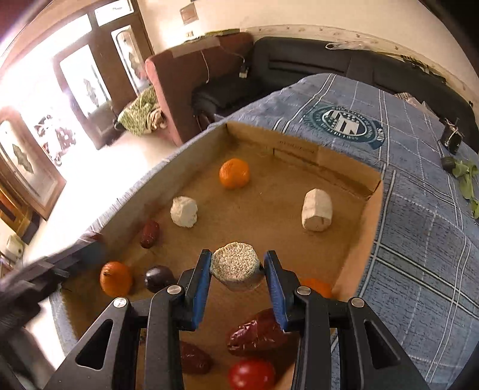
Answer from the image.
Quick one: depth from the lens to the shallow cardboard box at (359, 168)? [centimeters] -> approximately 14.7cm
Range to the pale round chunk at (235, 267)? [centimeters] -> approximately 10.6cm
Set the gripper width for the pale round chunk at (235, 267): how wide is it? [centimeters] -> approximately 2.9cm
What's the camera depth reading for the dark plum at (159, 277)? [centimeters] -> approximately 13.2cm
